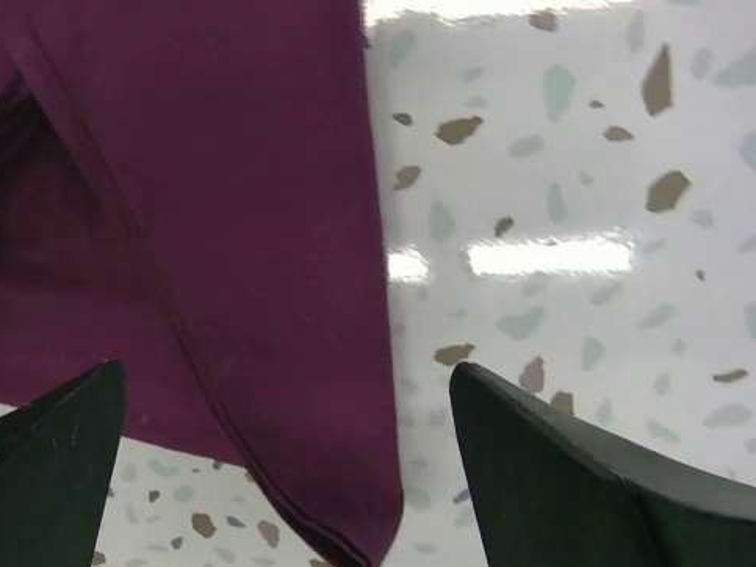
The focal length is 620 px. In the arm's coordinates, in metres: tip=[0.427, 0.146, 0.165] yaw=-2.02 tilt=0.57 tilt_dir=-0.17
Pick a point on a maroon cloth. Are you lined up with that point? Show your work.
Maroon cloth: pixel (188, 234)
Spot straight below the gripper: (343, 242)
Gap right in the picture ≈ -0.069 m
Gap up in the picture ≈ 0.002 m
Picture right, in the arm's axes = (cos(yaw), sin(yaw)) = (cos(-2.02), sin(-2.02)) = (-0.434, -0.901)
Picture up, in the arm's axes = (-sin(yaw), cos(yaw)) = (0.901, -0.434)
Move = gap right × picture right + gap up × picture up = -0.069 × (-0.434, -0.901) + 0.002 × (0.901, -0.434) = (0.032, 0.061) m
New position = tip + move = (0.427, 0.146) + (0.032, 0.061) = (0.459, 0.207) m
Length of the move = √(0.032² + 0.061²) = 0.069 m
Lined up (within 0.02 m)? 0.069 ≥ 0.02, so no
